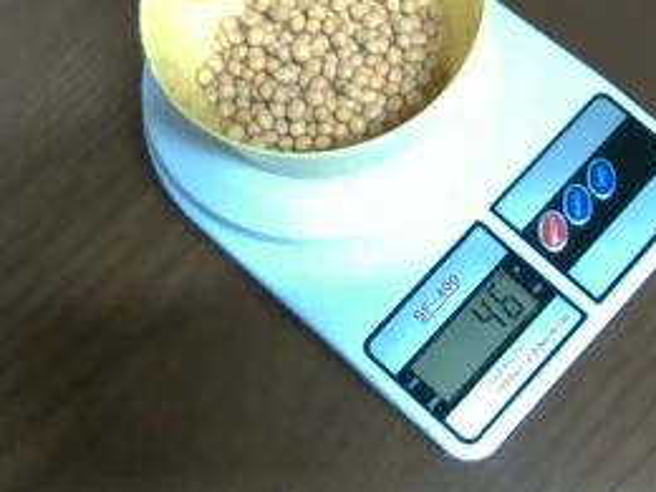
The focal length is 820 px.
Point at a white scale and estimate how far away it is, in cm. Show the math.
Position in the image: (457, 258)
Endpoints: (284, 302), (529, 27)
Span in the image = sqrt((529 - 284)^2 + (302 - 27)^2) = 368 px
True span: about 15.0 cm
Depth = focal length * true span / span in the image = 820 * 15.0 / 368 = 33.4 cm
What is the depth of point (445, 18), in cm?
31.0
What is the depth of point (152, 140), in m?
0.32
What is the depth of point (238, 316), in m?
0.34
